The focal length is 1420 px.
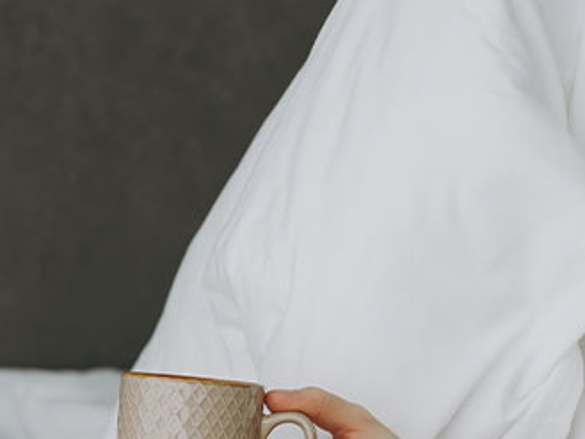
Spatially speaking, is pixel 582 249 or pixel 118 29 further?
pixel 118 29

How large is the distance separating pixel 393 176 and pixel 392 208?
0.02 m

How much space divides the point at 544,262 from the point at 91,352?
1280 mm

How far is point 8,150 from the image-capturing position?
2.03m

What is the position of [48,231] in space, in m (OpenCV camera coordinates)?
(-0.36, 0.02, 2.08)

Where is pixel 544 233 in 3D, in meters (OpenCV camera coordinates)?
(0.16, 0.01, 0.95)

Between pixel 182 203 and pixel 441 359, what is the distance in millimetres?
1288

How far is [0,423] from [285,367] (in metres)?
1.07

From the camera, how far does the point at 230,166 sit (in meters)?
2.24

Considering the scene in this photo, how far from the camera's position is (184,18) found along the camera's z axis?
2.19 m

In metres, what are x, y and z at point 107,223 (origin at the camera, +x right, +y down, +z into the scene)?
(-0.28, 0.00, 2.13)

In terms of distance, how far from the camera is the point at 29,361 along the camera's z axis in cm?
206

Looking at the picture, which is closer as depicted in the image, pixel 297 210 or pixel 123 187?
pixel 297 210

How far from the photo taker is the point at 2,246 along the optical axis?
2031 millimetres

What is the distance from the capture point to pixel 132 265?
2156 millimetres

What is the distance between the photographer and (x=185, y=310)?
3.94 feet

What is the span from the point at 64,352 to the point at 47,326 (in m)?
0.05

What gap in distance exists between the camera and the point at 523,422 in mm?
942

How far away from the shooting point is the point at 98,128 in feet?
6.94

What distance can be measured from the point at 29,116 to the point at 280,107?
95 cm

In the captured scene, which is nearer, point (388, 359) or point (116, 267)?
point (388, 359)
